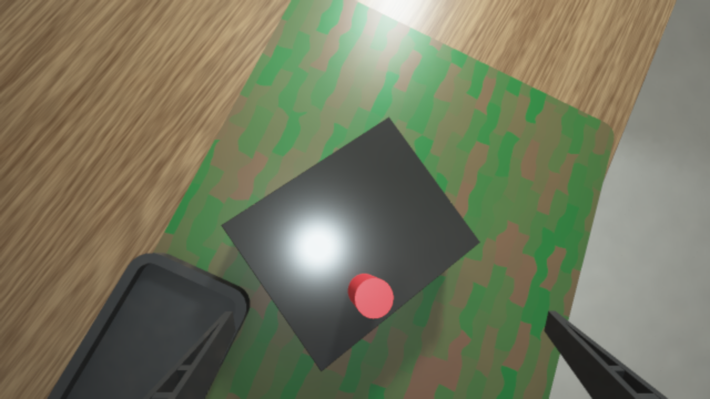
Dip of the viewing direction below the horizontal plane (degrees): 78
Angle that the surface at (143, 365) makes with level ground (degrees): 0
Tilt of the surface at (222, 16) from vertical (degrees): 90
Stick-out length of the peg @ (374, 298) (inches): 1.2
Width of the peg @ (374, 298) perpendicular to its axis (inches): 0.8
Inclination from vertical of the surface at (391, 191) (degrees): 90
